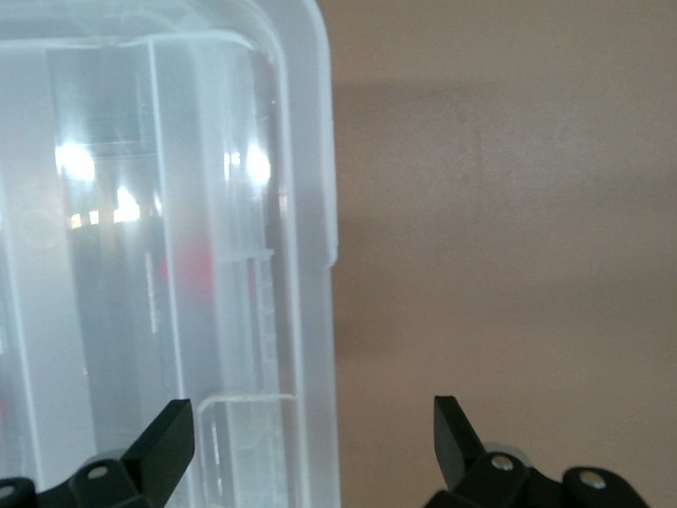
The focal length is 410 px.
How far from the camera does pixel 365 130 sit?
303mm

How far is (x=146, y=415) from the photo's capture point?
0.319 m

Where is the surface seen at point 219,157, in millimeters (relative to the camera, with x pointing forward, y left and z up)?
(297, 88, 72)

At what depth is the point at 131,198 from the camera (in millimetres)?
300

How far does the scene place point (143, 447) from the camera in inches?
4.58

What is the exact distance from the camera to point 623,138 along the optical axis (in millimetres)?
304

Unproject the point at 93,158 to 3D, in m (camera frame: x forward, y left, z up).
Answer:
(0.297, 0.181, 0.071)

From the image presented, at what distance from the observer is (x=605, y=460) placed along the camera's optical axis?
1.091 ft

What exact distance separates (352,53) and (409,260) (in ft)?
0.520

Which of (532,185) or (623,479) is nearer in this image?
(623,479)

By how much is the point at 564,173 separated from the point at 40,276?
401 mm

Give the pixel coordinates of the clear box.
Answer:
(308, 265)

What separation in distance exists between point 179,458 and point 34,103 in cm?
28.7

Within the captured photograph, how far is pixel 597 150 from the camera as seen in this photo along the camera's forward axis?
0.305 metres

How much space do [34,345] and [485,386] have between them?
35.1cm

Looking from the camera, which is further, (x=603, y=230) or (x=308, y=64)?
(x=603, y=230)

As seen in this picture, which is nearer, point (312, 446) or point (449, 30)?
point (449, 30)

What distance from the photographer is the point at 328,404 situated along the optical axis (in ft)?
1.075
